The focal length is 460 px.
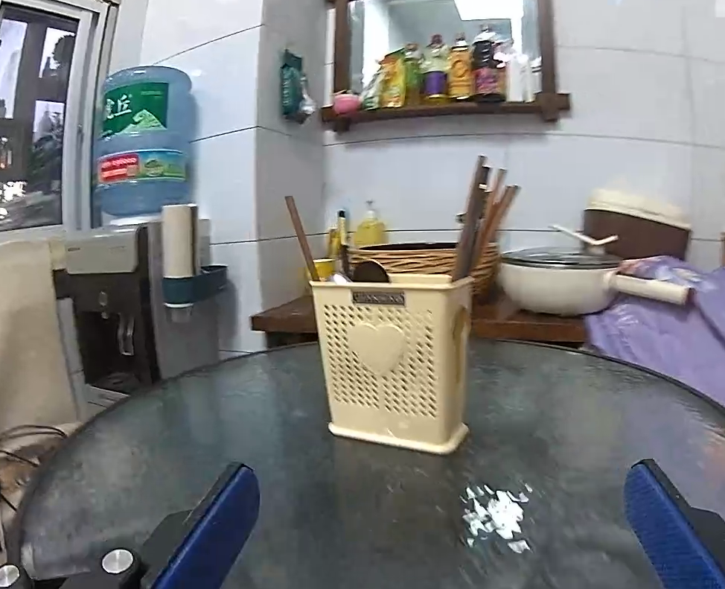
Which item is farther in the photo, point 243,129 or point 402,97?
point 402,97

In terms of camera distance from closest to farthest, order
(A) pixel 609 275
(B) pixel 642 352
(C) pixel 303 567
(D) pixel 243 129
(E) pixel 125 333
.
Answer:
1. (C) pixel 303 567
2. (B) pixel 642 352
3. (A) pixel 609 275
4. (E) pixel 125 333
5. (D) pixel 243 129

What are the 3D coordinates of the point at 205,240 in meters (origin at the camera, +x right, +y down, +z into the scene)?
(-0.437, -0.153, 1.214)

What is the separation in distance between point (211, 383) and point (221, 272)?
537 millimetres

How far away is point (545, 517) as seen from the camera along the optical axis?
0.290m

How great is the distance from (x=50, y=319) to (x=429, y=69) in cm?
129.4

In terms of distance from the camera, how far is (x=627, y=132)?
1.155 meters

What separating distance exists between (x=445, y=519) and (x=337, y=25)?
1556mm

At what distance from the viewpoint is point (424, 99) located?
4.219 ft

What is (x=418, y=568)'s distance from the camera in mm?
255

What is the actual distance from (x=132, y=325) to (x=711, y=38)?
1.878 meters

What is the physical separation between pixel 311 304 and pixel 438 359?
0.872 m

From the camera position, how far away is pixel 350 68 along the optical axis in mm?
1426

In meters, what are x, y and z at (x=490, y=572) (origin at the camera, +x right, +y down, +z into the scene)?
(0.076, 0.176, 0.243)

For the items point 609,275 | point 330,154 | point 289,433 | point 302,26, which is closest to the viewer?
point 289,433

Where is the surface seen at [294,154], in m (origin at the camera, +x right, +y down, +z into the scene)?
(-0.213, -0.418, 1.325)

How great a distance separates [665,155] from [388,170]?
2.875 ft

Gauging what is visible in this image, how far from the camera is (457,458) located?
39.4 cm

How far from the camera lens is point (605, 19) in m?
1.109

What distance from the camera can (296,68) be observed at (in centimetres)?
124.1

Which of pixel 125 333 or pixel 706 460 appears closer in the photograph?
pixel 706 460

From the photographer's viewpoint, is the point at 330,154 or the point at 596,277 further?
the point at 330,154

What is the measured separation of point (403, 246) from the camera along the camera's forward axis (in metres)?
1.335
